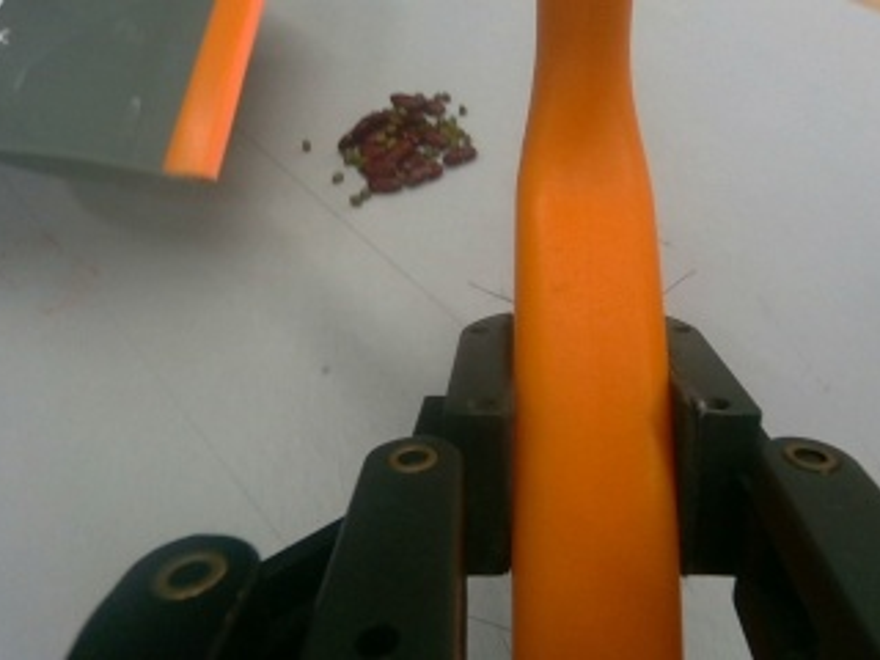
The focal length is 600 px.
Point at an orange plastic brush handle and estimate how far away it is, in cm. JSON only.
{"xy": [598, 562], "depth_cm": 7.6}
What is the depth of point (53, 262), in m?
0.241
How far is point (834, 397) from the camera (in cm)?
20.7
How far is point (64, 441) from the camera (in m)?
0.200
